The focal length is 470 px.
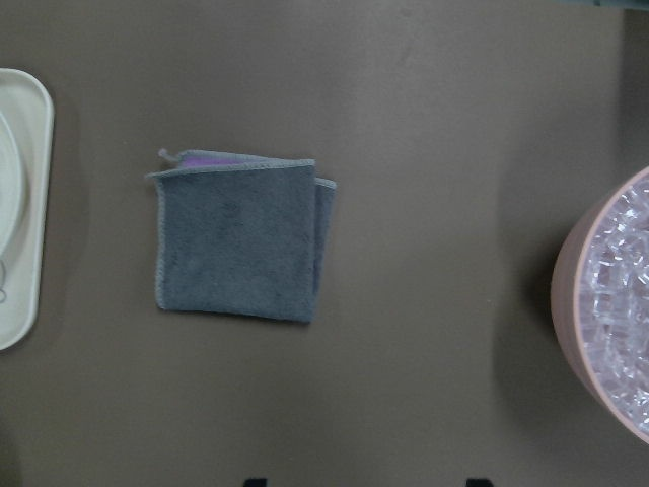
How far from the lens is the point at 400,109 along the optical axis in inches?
15.21

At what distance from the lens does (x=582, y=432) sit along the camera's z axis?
0.381 metres

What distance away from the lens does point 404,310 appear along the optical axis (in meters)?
0.380

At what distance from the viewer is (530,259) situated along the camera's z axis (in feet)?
1.262

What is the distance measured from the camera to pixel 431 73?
38.8cm

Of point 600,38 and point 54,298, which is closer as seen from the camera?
point 54,298

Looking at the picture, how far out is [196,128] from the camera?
0.380 meters

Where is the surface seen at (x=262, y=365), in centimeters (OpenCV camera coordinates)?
(-5.1, 9.9, 37.4)

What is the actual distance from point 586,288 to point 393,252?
0.141 metres

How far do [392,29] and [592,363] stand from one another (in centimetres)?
29.7

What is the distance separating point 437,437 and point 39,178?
377 millimetres

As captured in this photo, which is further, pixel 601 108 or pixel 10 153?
pixel 601 108

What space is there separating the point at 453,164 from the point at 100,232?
0.290m

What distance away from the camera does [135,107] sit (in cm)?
37.9

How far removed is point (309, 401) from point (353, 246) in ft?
0.424

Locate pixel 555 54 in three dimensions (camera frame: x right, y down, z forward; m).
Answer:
(0.192, -0.158, 0.393)

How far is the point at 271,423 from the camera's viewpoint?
14.68 inches

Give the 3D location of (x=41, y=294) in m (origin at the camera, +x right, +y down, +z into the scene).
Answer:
(-0.225, 0.042, 0.370)

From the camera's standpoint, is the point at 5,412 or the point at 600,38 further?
the point at 600,38

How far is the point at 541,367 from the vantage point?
38.2cm

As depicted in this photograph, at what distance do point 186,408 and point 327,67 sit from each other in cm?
29.7
